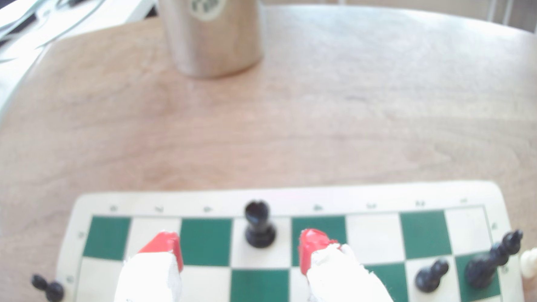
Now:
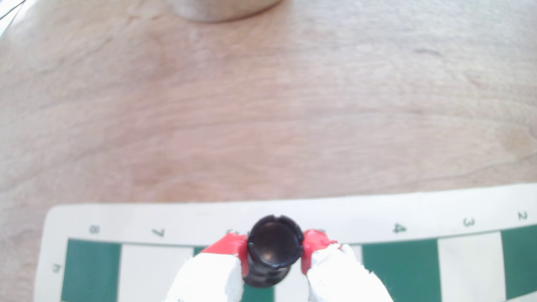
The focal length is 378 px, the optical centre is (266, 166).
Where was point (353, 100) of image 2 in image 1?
[294, 131]
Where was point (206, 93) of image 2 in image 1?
[196, 126]
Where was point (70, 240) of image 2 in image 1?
[93, 216]
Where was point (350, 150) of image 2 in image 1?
[289, 161]
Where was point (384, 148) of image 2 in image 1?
[313, 160]
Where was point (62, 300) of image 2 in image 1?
[83, 256]
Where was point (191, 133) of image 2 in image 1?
[185, 150]
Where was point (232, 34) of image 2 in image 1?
[216, 87]
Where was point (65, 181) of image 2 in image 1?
[93, 178]
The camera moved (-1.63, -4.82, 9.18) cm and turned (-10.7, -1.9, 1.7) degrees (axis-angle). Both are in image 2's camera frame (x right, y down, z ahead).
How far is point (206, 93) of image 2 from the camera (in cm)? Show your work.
Same point in image 1: (196, 126)
Lens distortion: small
Corrected for the turn = (196, 126) rotated by (10.7, 1.9, -1.7) degrees = (204, 55)
Disparity in y = 55 - 93 = -38 px
Pixels from centre = 55 - 166 = -111 px
Depth = (focal length * move down - pixels from centre * move ahead) / disparity = (378 * (-4.82) - (-111) * 9.18) / (-38) = (-1821.96 - (-1018.98)) / (-38) = -802.98 / (-38) = 21.1 cm
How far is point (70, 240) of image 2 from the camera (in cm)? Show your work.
Same point in image 1: (93, 216)
Lens distortion: too large to triangulate
Depth: about 17.4 cm
